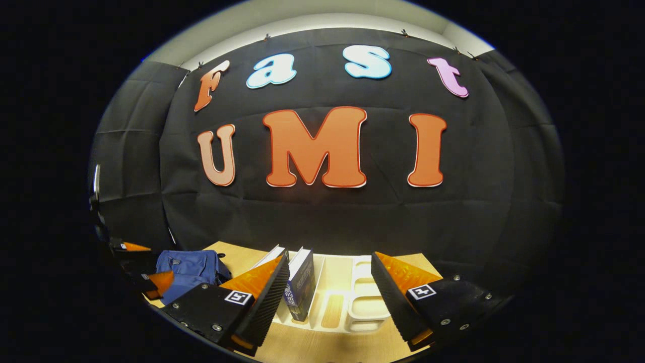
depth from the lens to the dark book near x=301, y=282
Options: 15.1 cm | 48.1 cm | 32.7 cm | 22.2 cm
32.7 cm
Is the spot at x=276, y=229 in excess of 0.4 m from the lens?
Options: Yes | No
Yes
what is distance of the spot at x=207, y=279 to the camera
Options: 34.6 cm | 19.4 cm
34.6 cm
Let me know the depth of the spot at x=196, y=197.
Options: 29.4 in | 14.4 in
29.4 in
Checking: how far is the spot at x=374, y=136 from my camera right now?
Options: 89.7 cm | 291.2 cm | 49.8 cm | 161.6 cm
49.8 cm
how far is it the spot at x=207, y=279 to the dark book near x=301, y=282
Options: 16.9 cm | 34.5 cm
34.5 cm
